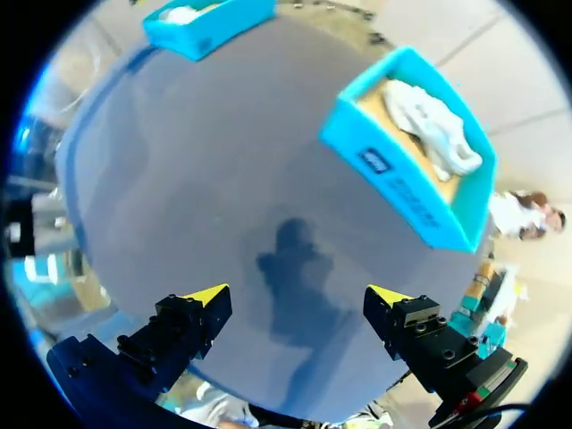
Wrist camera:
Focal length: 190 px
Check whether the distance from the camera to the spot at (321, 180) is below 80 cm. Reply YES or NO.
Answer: YES
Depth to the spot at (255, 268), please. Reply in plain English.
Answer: Depth: 33.5 cm.
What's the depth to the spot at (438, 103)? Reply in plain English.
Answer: Estimated at 27.3 cm.
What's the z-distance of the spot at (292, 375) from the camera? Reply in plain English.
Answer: Maybe 34.5 cm.
